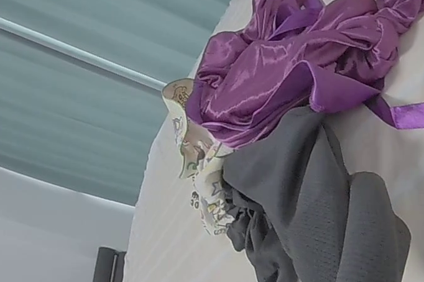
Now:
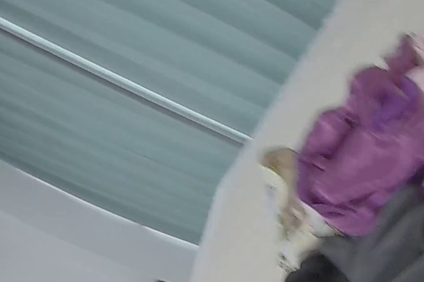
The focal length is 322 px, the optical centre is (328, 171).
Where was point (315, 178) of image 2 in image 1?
[208, 98]
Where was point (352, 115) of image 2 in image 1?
[250, 32]
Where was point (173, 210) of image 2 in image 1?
[108, 172]
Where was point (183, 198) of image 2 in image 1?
[117, 159]
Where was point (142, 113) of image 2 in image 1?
[70, 71]
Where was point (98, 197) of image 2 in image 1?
[32, 166]
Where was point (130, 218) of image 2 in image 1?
[67, 186]
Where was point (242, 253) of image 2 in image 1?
[170, 203]
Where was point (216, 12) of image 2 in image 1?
out of view
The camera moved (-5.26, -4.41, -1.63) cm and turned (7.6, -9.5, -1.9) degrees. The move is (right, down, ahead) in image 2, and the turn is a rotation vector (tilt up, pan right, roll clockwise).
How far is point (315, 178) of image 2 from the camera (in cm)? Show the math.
In image 1: (208, 98)
Lens distortion: too large to triangulate
Depth by eye ≈ 37.3 cm
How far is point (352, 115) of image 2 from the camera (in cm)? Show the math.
In image 1: (250, 32)
Lens distortion: too large to triangulate
Depth by eye ≈ 39.8 cm
